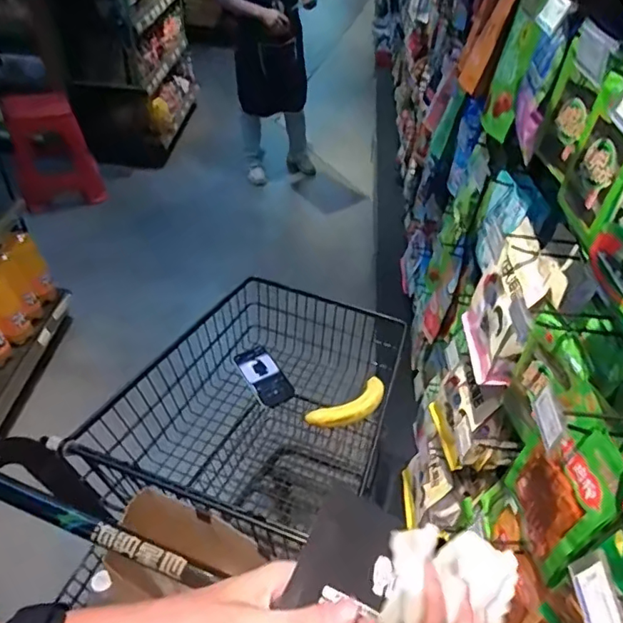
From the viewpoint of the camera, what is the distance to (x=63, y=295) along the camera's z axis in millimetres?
2205

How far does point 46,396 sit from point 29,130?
1252 mm

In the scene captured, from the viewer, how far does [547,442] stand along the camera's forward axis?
0.584 m

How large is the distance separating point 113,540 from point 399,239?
2.032 meters

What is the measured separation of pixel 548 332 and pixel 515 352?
0.123m

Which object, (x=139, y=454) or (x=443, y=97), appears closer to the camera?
(x=139, y=454)

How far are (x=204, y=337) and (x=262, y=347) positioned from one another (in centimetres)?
20.2

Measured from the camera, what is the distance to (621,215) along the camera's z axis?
1.952 feet

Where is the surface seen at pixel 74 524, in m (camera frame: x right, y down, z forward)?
(-0.260, 0.236, 0.604)

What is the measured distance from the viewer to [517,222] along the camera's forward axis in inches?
42.65

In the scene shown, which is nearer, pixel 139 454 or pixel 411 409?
pixel 139 454

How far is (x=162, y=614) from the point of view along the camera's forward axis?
32.1 cm

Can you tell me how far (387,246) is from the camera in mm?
2471

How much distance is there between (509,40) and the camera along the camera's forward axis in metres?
1.037

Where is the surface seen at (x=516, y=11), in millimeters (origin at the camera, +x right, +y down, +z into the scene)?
(394, -573, 1040)

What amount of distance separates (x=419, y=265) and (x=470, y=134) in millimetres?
771

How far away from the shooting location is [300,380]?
1173 mm

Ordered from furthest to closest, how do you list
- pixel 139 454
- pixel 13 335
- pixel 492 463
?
1. pixel 13 335
2. pixel 492 463
3. pixel 139 454

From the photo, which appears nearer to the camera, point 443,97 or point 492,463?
point 492,463

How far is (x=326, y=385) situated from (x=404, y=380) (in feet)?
1.519

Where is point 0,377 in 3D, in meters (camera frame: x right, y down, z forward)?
(-1.057, 0.230, 1.911)

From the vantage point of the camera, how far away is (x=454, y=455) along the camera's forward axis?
1.176 meters

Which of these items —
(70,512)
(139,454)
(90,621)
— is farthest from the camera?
(139,454)
